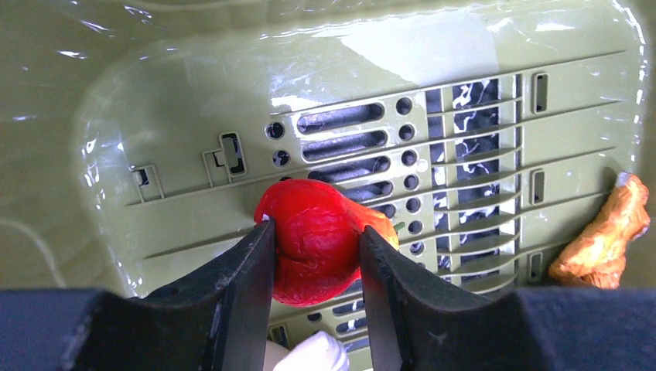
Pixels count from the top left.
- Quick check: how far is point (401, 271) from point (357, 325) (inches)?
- Best guess: 1.4 inches.
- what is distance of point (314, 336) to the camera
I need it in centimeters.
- It's about 19.0 centimeters away.
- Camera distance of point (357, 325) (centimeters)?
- Looks like 5.8 centimeters.
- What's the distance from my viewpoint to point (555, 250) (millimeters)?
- Depth: 251 millimeters.
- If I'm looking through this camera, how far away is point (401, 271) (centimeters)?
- Estimated at 8.9 centimeters.
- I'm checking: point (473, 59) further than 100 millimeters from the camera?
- Yes
